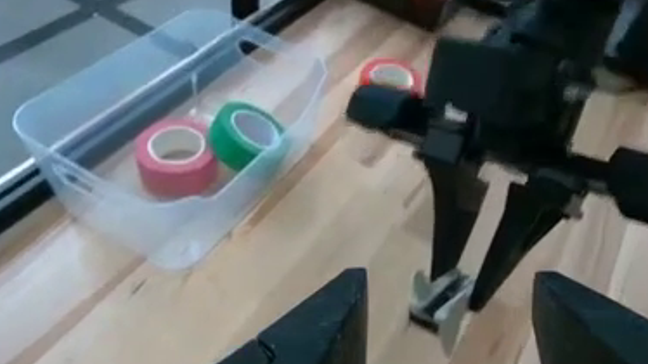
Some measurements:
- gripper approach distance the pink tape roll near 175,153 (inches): 14
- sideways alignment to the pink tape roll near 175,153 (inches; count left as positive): 8
